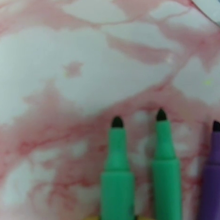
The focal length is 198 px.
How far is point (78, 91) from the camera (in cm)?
10.0
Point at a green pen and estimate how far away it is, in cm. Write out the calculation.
Pixel: (116, 178)
Endpoints: (100, 199), (134, 199)
Size in pixels = 134 - 100 = 34 px
Actual size ≈ 1.4 cm
Depth = focal length · actual size / size in pixels = 198 · 1.4 / 34 = 8.2 cm
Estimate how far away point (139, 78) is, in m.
0.107
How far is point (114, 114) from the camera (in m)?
0.103
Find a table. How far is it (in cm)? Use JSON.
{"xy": [14, 79], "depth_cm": 9.3}
